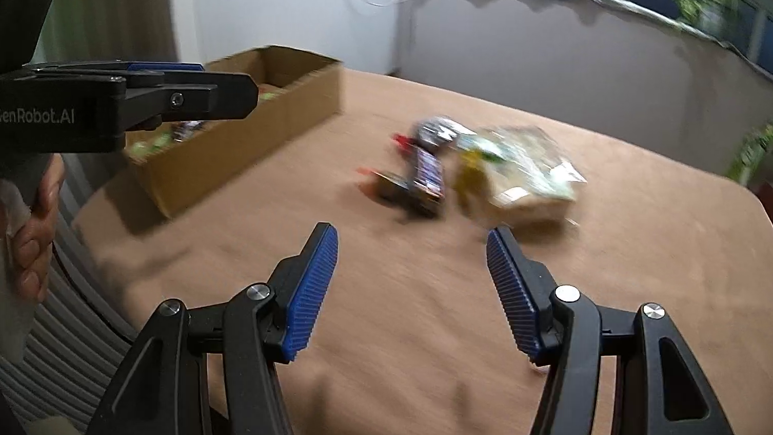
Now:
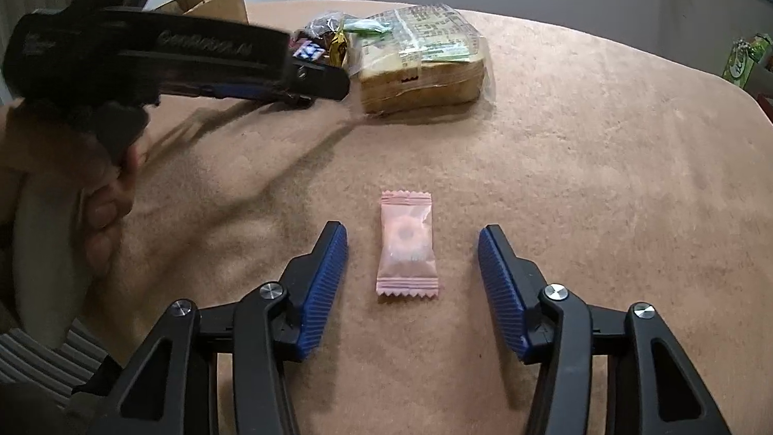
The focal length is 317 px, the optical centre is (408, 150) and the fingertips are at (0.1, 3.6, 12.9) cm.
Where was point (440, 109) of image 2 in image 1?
[541, 229]
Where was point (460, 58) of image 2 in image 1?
[567, 196]
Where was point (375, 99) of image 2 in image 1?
[502, 223]
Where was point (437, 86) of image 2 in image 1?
[547, 216]
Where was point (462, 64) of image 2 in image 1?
[568, 202]
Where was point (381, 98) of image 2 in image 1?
[505, 222]
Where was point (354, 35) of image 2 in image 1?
[482, 158]
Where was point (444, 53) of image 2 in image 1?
[556, 191]
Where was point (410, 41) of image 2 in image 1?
[531, 176]
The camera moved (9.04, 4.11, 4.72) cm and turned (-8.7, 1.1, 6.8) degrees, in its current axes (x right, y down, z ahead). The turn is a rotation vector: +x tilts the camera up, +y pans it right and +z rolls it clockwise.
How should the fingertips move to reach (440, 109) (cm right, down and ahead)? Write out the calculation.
Same point in image 1: (541, 229)
Lens distortion: too large to triangulate
Depth by eye: about 19.6 cm
Right of the camera = (x - centre x) * depth / focal length = (440 - 408) * 19.6 / 317 = 2.0 cm
Down from the camera = (y - centre y) * depth / focal length = (109 - 150) * 19.6 / 317 = -2.5 cm
Offset = (right, down, depth) - fingertips = (2.0, -2.5, 19.6) - (0.1, 3.6, 12.9) = (1.9, -6.1, 6.7) cm
Between the fingers? no
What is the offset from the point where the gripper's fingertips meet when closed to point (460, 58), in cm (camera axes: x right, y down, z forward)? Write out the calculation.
Same point in image 1: (567, 196)
Lens distortion: too large to triangulate
Depth by eye: about 18.5 cm
Right of the camera: about 3.1 cm
Down from the camera: about -5.6 cm
Offset = (right, down, depth) - fingertips = (3.1, -5.6, 18.5) - (0.1, 3.6, 12.9) = (3.0, -9.2, 5.6) cm
Between the fingers? no
